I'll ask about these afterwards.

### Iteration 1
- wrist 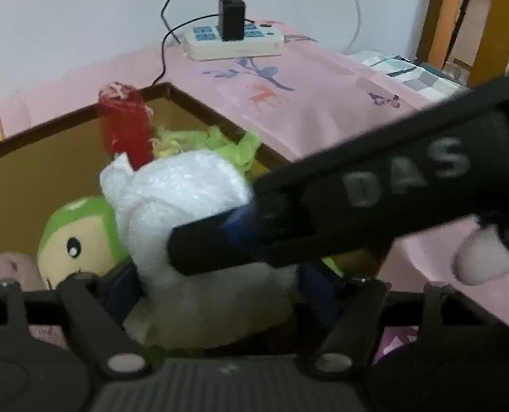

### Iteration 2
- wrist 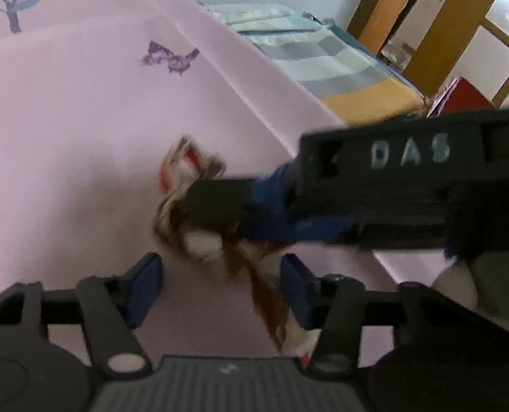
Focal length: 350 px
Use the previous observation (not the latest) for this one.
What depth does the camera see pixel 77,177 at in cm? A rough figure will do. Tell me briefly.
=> Measured from the camera, pixel 77,177 is 24 centimeters away.
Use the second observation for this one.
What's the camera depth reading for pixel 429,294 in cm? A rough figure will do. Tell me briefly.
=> The camera is separated from pixel 429,294 by 9 centimeters.
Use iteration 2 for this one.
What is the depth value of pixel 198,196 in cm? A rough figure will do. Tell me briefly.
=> The distance between the lens and pixel 198,196 is 14 centimeters.
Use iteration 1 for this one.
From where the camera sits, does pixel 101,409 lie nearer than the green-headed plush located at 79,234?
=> Yes.
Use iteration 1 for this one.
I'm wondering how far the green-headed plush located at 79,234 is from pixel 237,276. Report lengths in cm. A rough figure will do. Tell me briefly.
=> The 3D distance between pixel 237,276 and the green-headed plush located at 79,234 comes to 9 centimeters.
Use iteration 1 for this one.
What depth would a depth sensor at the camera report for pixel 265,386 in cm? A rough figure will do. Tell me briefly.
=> Along the camera's viewing axis, pixel 265,386 is 6 centimeters out.
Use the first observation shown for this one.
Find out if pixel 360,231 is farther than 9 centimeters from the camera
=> No.
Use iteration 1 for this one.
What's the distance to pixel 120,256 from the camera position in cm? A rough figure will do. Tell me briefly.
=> Measured from the camera, pixel 120,256 is 16 centimeters away.
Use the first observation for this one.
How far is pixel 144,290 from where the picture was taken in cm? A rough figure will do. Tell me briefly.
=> Pixel 144,290 is at a depth of 13 centimeters.
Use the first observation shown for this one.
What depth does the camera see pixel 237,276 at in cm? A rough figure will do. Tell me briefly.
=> Pixel 237,276 has a depth from the camera of 13 centimeters.
